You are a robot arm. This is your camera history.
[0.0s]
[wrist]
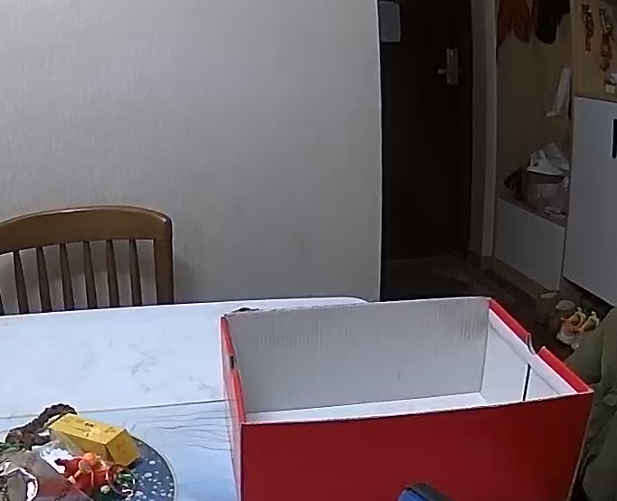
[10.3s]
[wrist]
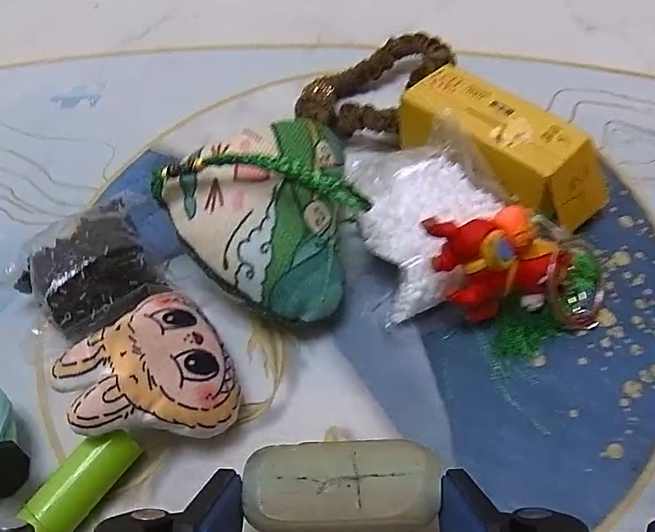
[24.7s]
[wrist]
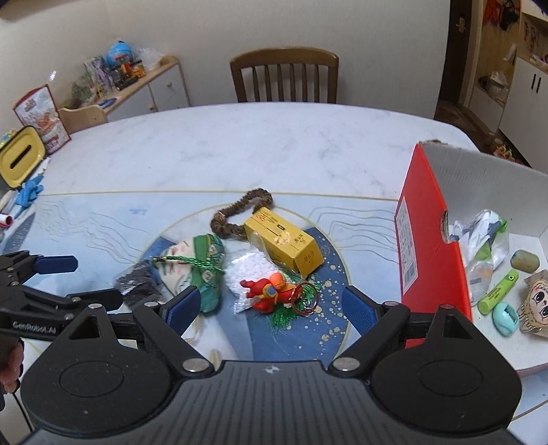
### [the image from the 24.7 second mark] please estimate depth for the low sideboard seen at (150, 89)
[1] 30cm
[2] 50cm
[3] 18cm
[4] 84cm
[4] 84cm

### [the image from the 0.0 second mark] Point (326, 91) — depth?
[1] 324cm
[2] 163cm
[2] 163cm

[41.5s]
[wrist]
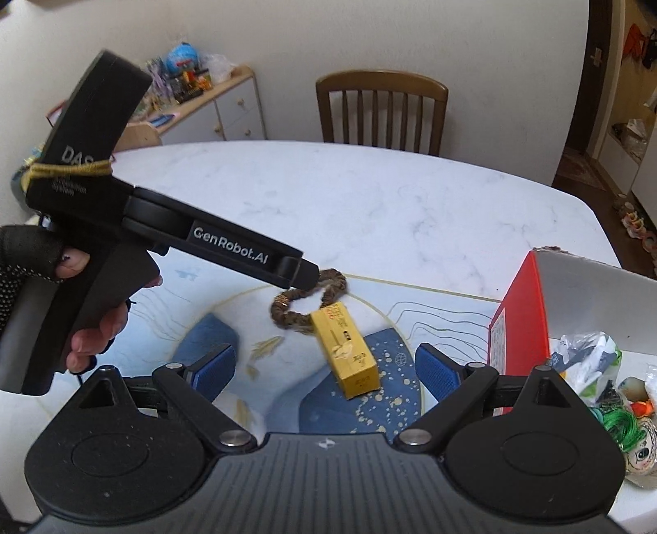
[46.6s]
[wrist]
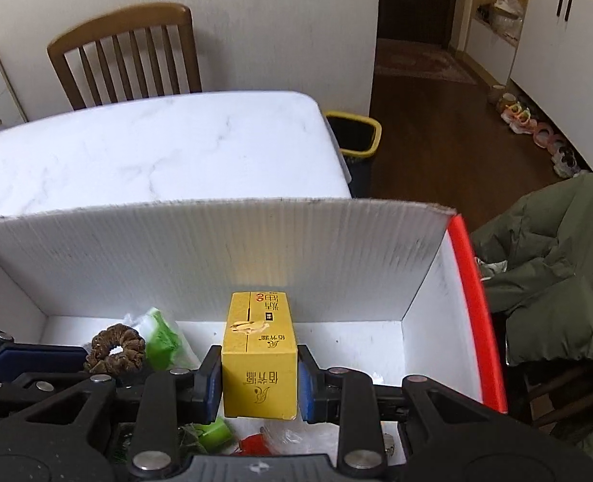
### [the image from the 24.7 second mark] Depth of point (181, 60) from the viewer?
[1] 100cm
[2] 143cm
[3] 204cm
[1] 100cm

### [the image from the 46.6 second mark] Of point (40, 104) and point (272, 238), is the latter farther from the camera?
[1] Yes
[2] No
[2] No

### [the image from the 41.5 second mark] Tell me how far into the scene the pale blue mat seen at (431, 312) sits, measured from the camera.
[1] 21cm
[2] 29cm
[2] 29cm

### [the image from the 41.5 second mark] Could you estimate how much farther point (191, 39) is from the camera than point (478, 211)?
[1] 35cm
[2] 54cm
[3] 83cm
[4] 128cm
[2] 54cm

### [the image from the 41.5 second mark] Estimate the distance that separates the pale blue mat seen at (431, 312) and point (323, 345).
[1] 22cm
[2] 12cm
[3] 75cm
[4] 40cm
[2] 12cm

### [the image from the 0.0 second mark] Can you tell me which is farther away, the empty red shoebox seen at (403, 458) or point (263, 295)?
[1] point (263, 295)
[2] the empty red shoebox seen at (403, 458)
[1] point (263, 295)

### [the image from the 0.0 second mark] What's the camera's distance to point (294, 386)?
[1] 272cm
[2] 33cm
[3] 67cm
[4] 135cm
[3] 67cm

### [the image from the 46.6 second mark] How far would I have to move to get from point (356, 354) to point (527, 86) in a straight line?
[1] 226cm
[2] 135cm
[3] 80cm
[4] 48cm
[1] 226cm

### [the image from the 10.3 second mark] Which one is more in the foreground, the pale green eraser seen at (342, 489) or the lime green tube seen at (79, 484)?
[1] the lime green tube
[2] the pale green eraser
[2] the pale green eraser

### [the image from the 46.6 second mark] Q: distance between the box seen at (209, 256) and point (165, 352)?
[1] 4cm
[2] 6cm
[2] 6cm

